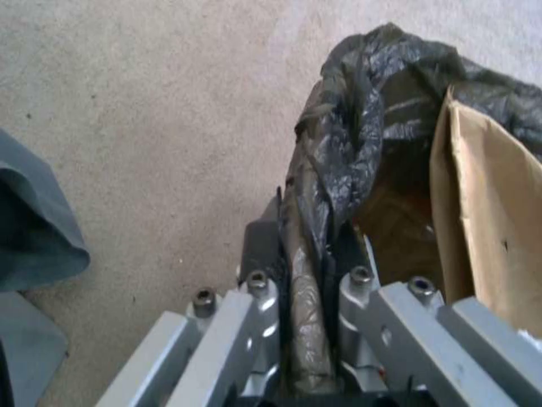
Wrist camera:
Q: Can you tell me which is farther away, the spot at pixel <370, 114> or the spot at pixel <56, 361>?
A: the spot at pixel <56, 361>
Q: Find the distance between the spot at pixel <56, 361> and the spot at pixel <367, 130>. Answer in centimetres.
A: 39.4 cm
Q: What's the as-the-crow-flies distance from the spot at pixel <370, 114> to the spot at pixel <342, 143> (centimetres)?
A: 1.9 cm
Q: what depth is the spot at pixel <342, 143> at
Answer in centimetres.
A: 12.7 cm
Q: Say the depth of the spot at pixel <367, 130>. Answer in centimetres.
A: 12.8 cm
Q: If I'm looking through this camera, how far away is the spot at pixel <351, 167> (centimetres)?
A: 12.3 cm
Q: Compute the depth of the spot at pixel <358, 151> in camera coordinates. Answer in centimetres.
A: 12.6 cm
